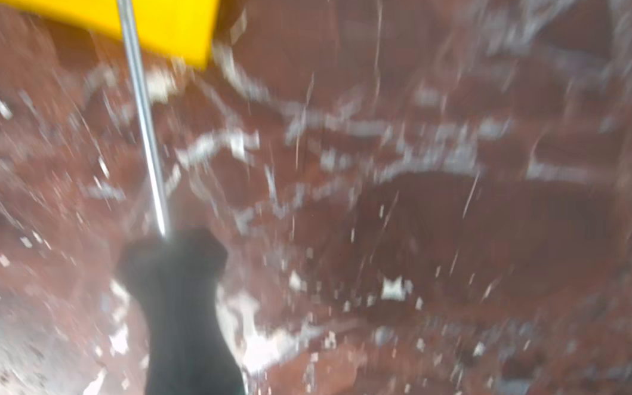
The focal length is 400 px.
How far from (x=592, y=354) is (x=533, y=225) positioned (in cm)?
6.9

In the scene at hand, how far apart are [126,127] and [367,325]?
15.7 centimetres

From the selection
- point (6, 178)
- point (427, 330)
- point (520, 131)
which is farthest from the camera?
point (520, 131)

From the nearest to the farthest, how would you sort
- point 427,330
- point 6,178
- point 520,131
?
1. point 6,178
2. point 427,330
3. point 520,131

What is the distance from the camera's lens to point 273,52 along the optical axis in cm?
22.2

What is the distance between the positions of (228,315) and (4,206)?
12.7 cm

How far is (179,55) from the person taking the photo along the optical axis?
0.591ft

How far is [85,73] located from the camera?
0.196 metres

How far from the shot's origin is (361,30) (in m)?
0.235

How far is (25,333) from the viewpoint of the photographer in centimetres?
16.9

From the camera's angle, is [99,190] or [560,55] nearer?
[99,190]

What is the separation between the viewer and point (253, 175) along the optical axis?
21.0 cm

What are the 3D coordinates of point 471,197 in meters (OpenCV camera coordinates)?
(0.076, 0.002, 0.238)

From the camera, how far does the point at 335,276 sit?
8.41 inches

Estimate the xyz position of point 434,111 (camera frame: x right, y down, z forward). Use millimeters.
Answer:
(57, -40, 239)

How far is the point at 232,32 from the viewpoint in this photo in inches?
8.57

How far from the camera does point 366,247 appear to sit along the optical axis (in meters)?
0.220

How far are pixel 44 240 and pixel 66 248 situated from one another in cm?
1.2

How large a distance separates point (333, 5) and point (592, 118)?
0.481 feet

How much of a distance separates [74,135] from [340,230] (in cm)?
14.6

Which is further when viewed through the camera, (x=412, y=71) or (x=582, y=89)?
(x=582, y=89)

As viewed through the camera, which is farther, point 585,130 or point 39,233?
point 585,130

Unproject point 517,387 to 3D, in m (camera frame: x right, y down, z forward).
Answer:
(0.101, 0.093, 0.230)
